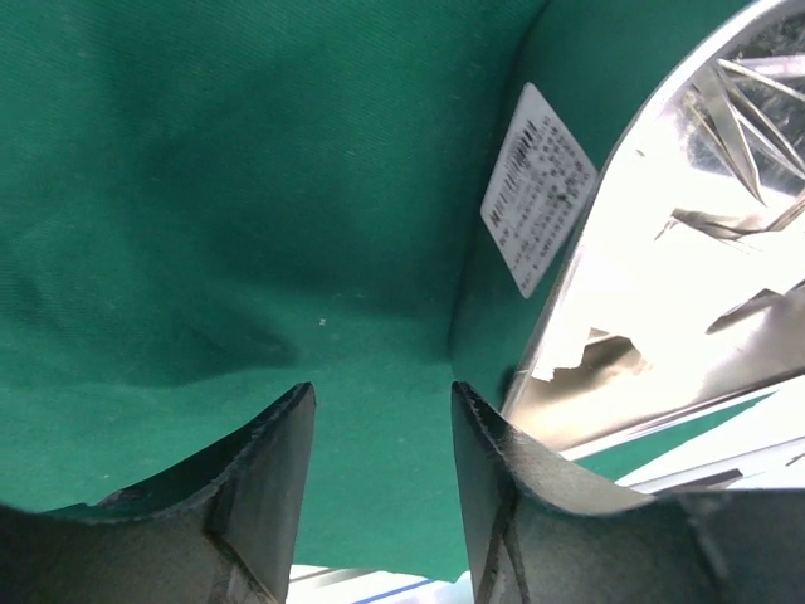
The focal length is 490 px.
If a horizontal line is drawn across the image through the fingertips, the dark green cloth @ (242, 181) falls above it.
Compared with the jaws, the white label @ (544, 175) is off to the right.
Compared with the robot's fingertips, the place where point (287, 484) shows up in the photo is lower.
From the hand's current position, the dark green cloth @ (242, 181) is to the left.
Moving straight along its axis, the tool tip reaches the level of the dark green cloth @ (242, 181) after 1 centimeter.
